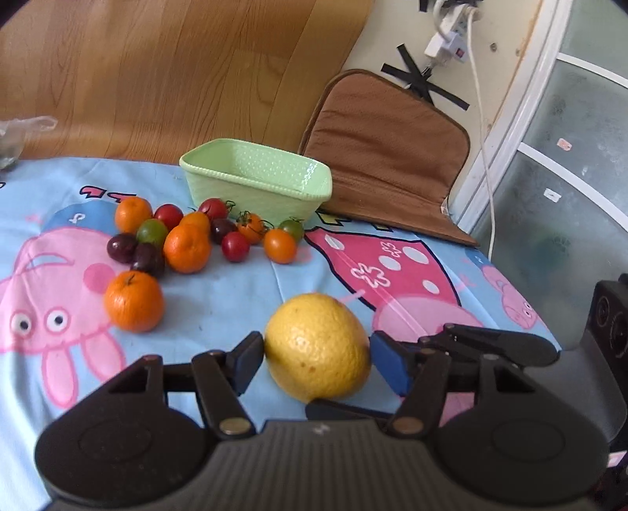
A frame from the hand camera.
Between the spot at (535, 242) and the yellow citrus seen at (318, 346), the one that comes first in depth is the yellow citrus seen at (318, 346).
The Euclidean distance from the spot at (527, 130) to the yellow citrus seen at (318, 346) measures 70.3 centimeters.
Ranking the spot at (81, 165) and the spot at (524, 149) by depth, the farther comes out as the spot at (524, 149).
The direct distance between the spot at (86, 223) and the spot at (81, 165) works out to 17.8 centimeters.
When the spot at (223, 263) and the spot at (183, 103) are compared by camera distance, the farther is the spot at (183, 103).
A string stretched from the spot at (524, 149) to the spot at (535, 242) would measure 21.6 centimeters.
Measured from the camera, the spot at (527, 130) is 49.7 centimeters away.
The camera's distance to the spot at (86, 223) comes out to 21.6 centimeters.
